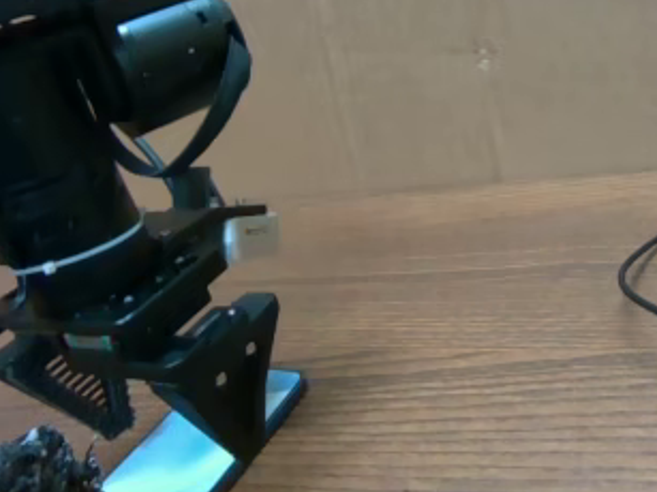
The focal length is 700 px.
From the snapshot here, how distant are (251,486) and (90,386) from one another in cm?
10.0

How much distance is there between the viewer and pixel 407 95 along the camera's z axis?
63.6 centimetres

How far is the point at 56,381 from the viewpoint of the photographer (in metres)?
0.374

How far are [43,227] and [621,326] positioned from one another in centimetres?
30.9

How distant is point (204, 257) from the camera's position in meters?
0.322

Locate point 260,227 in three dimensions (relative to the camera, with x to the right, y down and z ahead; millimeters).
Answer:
(-35, -10, 384)

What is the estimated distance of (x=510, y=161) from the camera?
623 millimetres

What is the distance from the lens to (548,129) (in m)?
0.593

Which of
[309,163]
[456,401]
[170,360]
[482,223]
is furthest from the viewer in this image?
[309,163]

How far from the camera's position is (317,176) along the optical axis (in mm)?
720

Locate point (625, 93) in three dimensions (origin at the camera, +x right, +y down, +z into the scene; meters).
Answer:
(0.250, -0.129, 0.550)

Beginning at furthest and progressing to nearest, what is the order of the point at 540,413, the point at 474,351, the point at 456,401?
the point at 474,351 > the point at 456,401 > the point at 540,413

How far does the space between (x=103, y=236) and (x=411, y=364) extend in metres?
0.204

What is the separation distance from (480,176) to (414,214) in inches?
3.12

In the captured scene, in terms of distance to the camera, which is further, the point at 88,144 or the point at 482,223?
the point at 482,223

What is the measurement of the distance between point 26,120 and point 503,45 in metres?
0.413

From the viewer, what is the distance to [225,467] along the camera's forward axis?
38.3 centimetres

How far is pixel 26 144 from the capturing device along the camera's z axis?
0.940ft

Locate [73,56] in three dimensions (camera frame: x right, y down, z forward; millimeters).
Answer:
(-102, -77, 296)

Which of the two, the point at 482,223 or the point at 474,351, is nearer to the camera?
the point at 474,351

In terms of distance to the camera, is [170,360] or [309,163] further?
[309,163]

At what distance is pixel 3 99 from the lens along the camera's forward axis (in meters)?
0.280

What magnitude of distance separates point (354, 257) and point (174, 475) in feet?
0.799
